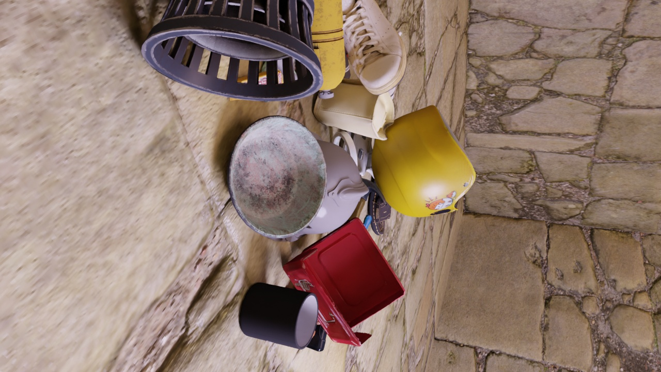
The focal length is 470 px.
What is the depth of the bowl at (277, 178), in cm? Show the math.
Edge pixels: (275, 116), (275, 239)
Actual size ≈ 16.2 cm
Size in the image = 239 - 116 = 123 px
Depth = focal length · actual size / size in the image = 470 · 16.2 / 123 = 61.9 cm
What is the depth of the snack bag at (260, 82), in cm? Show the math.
Edge pixels: (229, 98), (283, 77)
Actual size ≈ 7.4 cm
Size in the image = √((283 - 229)² + (98 - 77)²) = 58 px
Depth = focal length · actual size / size in the image = 470 · 7.4 / 58 = 60.0 cm
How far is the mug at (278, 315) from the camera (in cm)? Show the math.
Edge pixels: (240, 305), (316, 324)
Actual size ≈ 11.5 cm
Size in the image = √((316 - 240)² + (324 - 305)²) = 78 px
Depth = focal length · actual size / size in the image = 470 · 11.5 / 78 = 69.3 cm
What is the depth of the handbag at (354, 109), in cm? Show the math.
Edge pixels: (316, 98), (393, 121)
Actual size ≈ 14.3 cm
Size in the image = √((393 - 316)² + (121 - 98)²) = 80 px
Depth = focal length · actual size / size in the image = 470 · 14.3 / 80 = 84.0 cm
